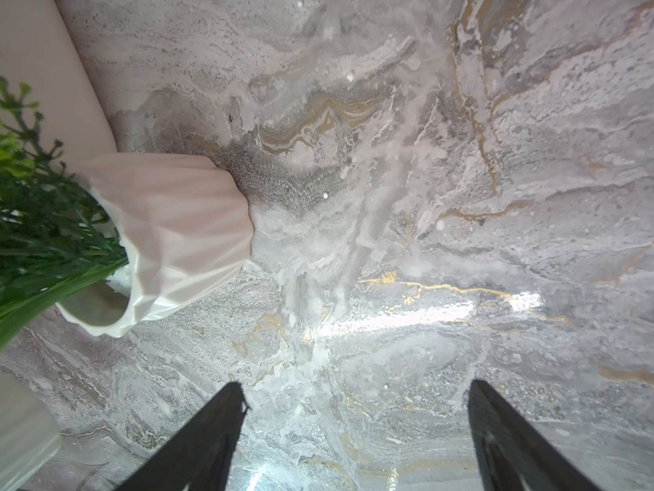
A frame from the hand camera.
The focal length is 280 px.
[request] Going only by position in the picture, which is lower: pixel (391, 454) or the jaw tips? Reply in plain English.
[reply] In the picture, pixel (391, 454) appears lower than the jaw tips.
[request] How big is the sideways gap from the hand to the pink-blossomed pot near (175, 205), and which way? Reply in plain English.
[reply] Probably 9.2 cm to the left.
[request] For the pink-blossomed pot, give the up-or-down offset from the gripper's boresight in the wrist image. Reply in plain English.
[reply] Should be 4.0 cm up.
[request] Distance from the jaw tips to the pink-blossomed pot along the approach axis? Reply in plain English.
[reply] 7.1 cm along the approach axis.
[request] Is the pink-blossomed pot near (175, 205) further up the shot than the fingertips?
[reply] Yes.
